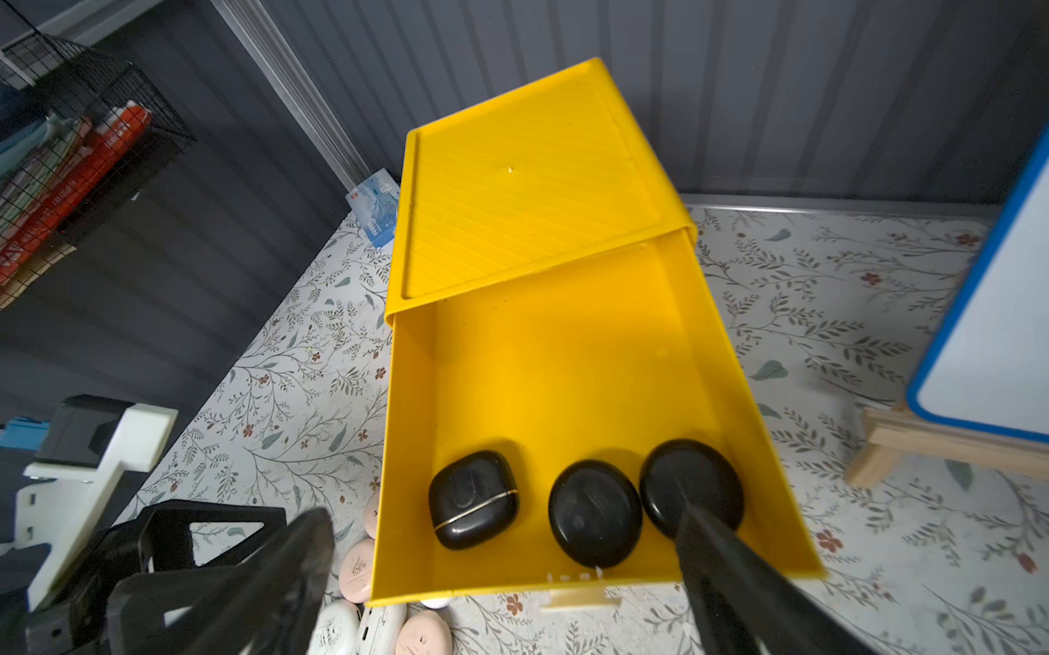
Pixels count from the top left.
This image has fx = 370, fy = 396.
The width across the black case @ (475, 501) works out to 5.1 centimeters.
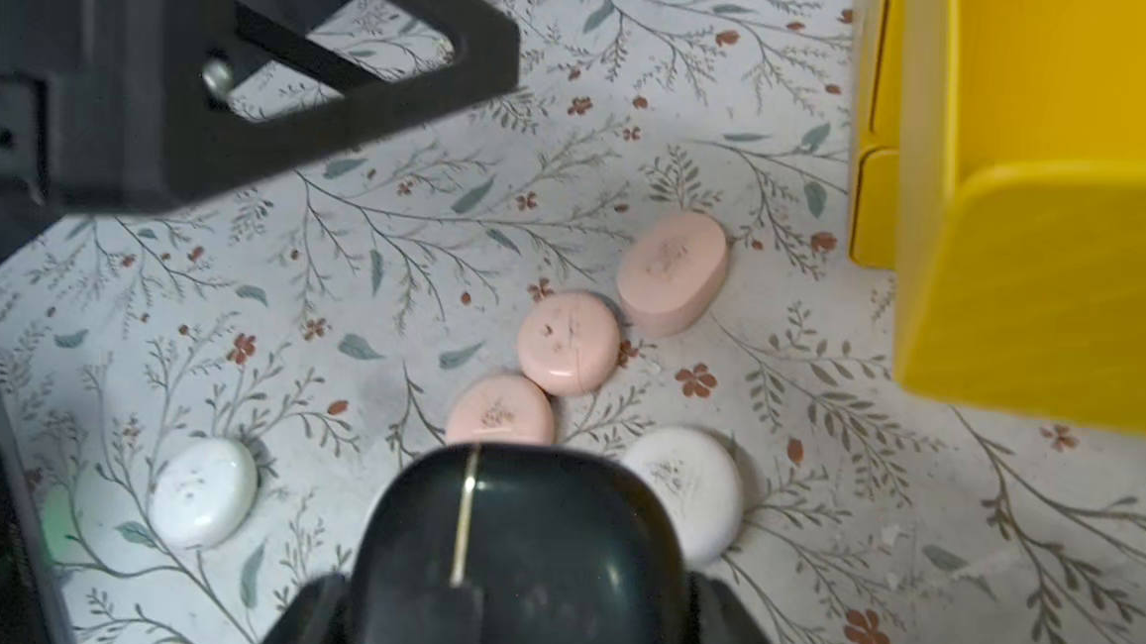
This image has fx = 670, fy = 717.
The width across the pink case @ (673, 268) works out to 5.9 centimeters.
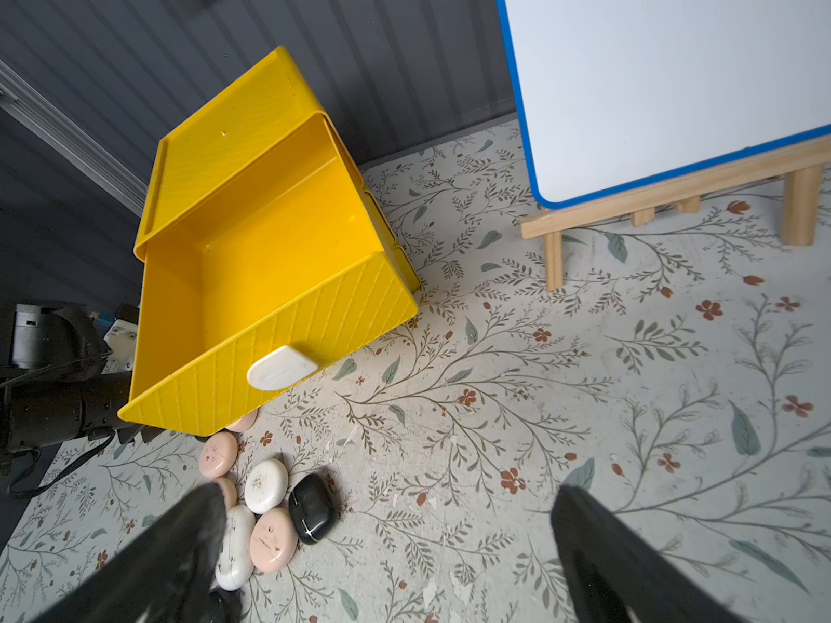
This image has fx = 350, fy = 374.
The width across the small white tab handle @ (283, 366) works out to 3.9 centimeters.
